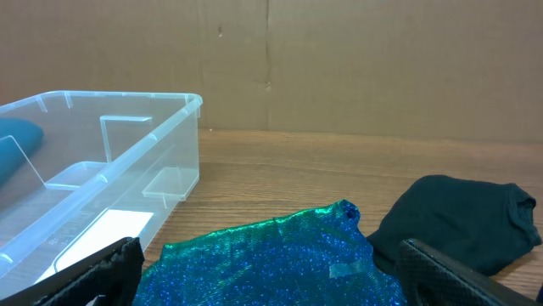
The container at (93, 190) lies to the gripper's left.
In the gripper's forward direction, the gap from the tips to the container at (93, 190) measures 108 millimeters.
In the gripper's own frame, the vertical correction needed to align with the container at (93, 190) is 44 millimeters down.
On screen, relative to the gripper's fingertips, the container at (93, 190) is higher.
